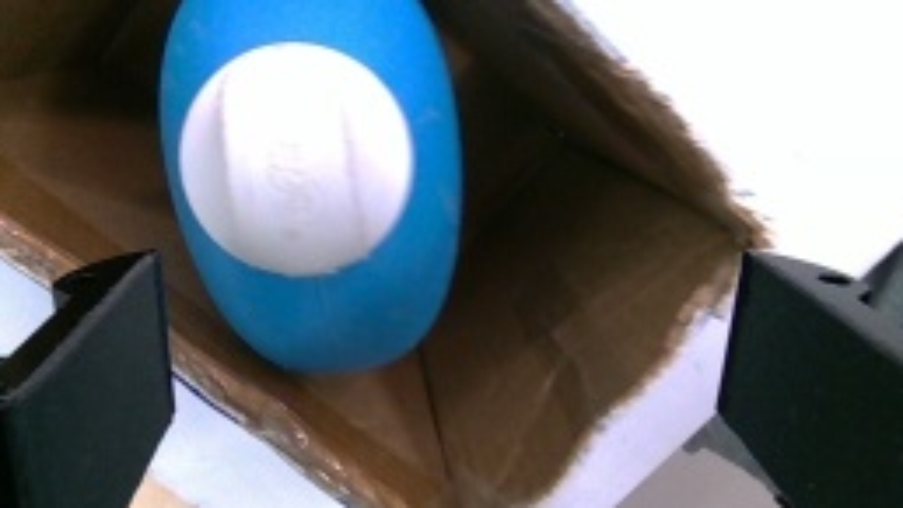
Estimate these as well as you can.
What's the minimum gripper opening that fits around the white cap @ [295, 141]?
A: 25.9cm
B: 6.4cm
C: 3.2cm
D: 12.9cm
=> C
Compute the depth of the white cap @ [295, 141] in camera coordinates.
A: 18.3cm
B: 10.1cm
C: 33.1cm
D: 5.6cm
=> B
